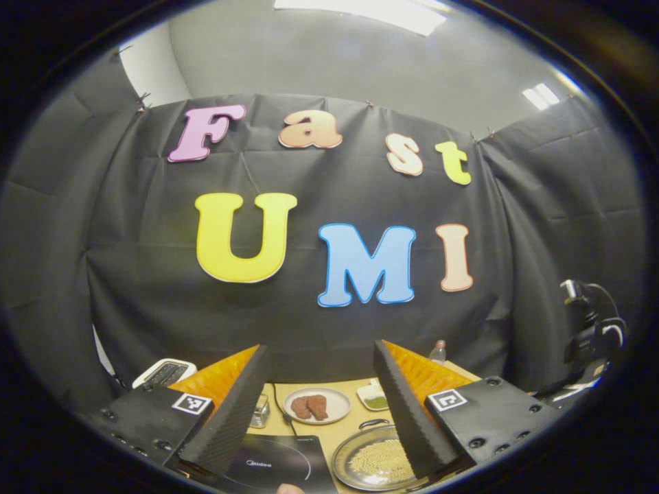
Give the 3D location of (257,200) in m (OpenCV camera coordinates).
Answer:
(-0.241, -0.180, 0.700)

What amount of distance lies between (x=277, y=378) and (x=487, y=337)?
1.038 metres

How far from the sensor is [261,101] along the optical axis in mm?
769

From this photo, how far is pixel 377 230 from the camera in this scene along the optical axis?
78.4cm

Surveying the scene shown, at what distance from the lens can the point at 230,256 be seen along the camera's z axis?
663 millimetres

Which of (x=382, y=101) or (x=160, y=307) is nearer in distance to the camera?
(x=160, y=307)

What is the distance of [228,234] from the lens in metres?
0.666

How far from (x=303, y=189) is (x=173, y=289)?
615mm

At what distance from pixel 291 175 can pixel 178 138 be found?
0.548 metres

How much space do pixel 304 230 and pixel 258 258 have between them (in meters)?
0.186

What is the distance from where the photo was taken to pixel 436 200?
0.861 m

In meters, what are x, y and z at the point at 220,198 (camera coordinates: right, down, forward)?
(-0.372, -0.192, 0.671)

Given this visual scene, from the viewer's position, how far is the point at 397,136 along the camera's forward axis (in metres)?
0.883

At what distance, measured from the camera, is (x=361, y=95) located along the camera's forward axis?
1074 millimetres

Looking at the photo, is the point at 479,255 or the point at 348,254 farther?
the point at 479,255

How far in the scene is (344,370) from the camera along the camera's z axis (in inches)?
28.41

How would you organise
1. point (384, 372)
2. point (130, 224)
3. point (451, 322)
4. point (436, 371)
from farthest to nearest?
point (451, 322), point (130, 224), point (384, 372), point (436, 371)
